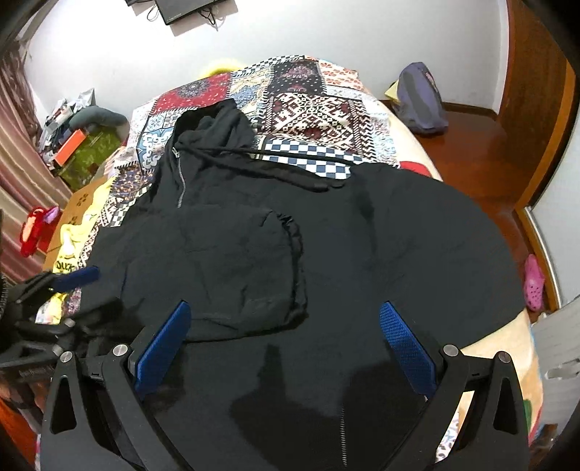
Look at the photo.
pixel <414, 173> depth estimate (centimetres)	25
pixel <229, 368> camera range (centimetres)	17
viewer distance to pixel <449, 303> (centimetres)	18
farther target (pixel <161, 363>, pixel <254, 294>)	pixel <254, 294>
